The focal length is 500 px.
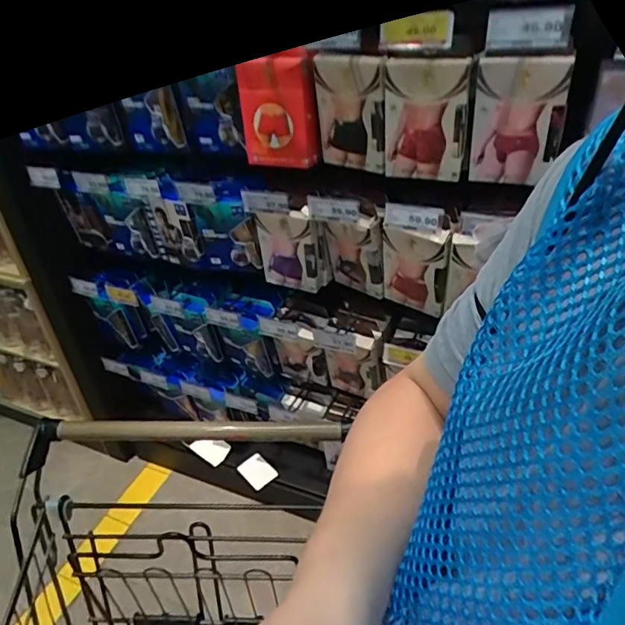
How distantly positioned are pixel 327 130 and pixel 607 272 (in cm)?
79.0

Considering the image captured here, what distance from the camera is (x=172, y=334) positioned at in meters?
1.26

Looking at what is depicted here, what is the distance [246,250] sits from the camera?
1127mm

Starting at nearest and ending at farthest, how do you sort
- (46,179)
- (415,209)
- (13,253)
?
1. (415,209)
2. (46,179)
3. (13,253)

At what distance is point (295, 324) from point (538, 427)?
2.981 ft

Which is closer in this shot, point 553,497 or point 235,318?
point 553,497

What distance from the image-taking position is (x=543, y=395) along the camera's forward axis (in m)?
0.22

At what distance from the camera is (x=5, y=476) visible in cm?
152.2

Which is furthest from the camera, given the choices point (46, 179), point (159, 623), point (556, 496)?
point (46, 179)

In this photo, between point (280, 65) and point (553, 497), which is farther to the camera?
point (280, 65)

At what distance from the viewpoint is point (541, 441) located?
21.1cm

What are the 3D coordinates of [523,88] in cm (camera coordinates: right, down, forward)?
(31.9, -33.8, 75.9)

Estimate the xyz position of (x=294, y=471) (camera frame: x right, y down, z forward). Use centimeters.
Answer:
(-5.0, 45.7, 144.5)

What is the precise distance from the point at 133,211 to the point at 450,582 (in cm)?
102.2

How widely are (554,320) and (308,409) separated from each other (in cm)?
107.9

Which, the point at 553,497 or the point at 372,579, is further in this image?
the point at 372,579

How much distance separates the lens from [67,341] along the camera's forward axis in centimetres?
127.6

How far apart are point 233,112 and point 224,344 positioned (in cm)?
54.1

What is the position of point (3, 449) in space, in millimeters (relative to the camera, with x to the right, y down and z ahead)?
(-957, 424, 1557)

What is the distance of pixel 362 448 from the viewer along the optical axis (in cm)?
34.9

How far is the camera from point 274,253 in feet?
3.49

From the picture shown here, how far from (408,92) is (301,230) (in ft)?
1.10

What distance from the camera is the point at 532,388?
0.748 ft
